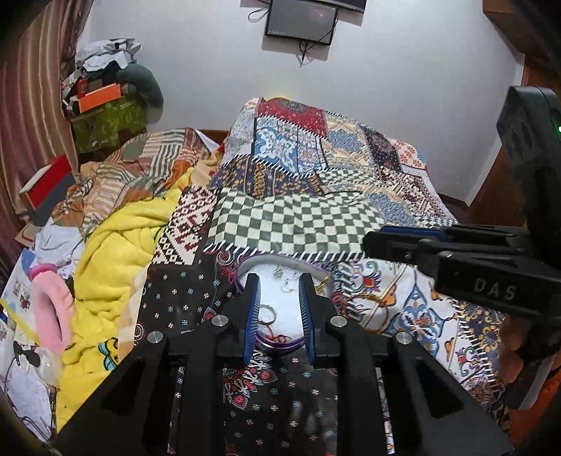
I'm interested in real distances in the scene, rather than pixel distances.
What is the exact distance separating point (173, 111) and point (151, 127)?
245 millimetres

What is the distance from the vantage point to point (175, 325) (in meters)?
0.190

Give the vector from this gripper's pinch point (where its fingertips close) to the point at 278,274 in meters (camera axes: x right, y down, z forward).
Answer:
(-0.003, 0.016, 0.094)

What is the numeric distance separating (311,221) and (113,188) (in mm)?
605

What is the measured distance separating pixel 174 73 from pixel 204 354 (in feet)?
5.358

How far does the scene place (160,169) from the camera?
0.703 metres

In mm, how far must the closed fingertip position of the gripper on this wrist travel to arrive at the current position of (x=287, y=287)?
90

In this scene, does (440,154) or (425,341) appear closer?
(425,341)

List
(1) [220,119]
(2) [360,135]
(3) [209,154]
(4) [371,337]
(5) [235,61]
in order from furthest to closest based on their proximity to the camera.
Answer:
(1) [220,119]
(5) [235,61]
(3) [209,154]
(2) [360,135]
(4) [371,337]

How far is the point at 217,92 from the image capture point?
1206mm

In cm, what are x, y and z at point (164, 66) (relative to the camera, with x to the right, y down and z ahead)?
(-79.5, -109.2, 101.0)

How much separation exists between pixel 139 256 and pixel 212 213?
13.8cm

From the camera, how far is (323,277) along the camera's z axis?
0.222 m

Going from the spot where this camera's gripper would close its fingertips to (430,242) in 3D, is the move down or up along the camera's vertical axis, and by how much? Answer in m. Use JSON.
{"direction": "up", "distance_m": 0.025}

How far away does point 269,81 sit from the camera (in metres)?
1.165

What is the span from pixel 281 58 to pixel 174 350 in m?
1.473

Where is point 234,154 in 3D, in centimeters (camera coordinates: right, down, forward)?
(-11.8, -18.1, 52.1)

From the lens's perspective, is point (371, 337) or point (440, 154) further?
point (440, 154)

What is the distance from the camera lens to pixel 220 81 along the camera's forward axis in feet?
3.764

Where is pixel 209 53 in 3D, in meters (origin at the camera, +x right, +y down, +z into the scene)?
(-0.462, -1.110, 0.995)

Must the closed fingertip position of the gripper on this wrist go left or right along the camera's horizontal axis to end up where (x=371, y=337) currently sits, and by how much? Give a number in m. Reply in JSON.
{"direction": "right", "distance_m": 0.035}

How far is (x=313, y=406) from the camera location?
135 millimetres

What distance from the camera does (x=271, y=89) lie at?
1.211 metres

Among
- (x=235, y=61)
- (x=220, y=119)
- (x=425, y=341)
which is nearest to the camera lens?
(x=425, y=341)

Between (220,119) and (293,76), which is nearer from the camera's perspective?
(293,76)

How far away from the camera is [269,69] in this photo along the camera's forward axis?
1.104 m

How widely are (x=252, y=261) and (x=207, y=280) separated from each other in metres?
0.054
